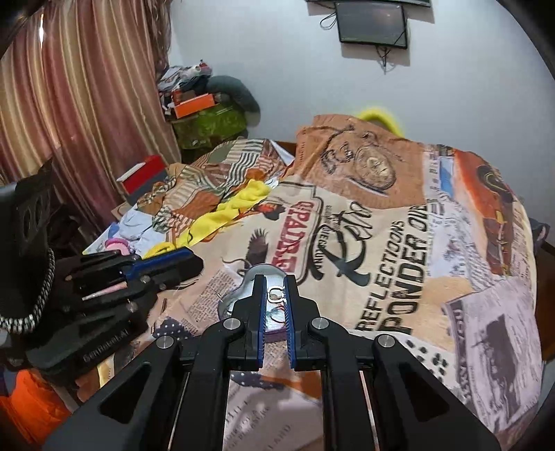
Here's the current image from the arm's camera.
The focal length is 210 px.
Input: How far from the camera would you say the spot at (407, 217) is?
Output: 0.328 m
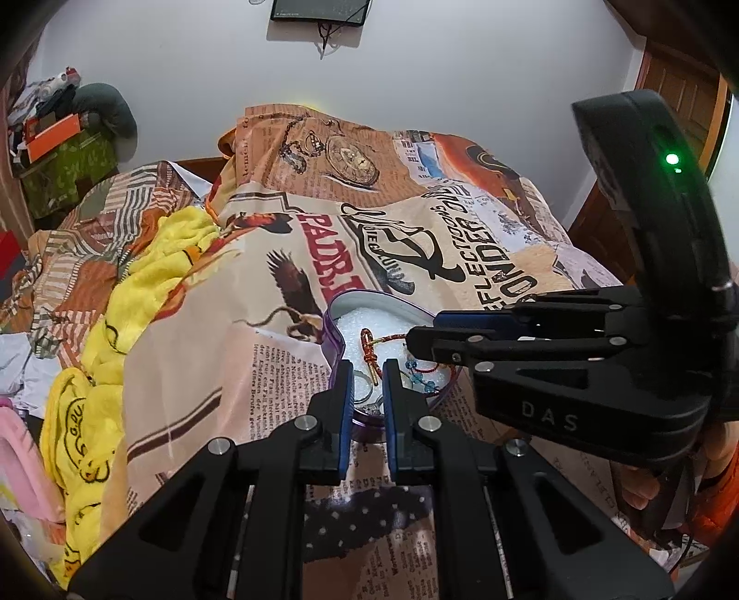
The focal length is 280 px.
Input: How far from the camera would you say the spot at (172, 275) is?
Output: 0.267 m
